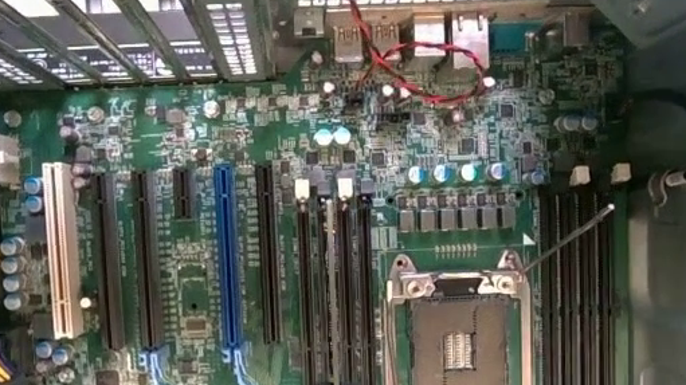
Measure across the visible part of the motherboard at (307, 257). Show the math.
Real size ~ 31.7 cm
Endpoints: (4, 285), (620, 229)
Apparent size = sqrt((620 - 4)**2 + (285 - 229)**2) = 619 px
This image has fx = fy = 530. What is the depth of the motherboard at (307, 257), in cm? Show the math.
Depth = focal length * real size / apparent size = 530 * 31.7 / 619 = 27.1 cm
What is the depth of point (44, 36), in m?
0.20
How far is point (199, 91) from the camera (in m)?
0.27
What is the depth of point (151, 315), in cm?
26.6
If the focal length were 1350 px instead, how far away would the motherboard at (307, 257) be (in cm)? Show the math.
Depth = focal length * real size / apparent size = 1350 * 31.7 / 619 = 69.1 cm
